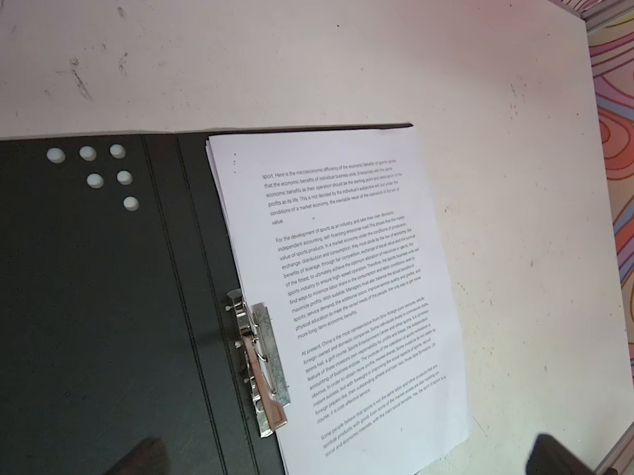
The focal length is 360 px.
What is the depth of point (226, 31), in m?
0.265
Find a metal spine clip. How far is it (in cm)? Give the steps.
Position in the image: (261, 374)
Opposite edges: (240, 290), (277, 429)
Apparent span = sqrt((277 - 240)**2 + (429 - 290)**2) = 144 px
Real span ~ 9.6 cm
Depth = focal length * real span / apparent span = 360 * 9.6 / 144 = 24.0 cm
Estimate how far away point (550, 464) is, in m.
0.085
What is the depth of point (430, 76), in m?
0.398
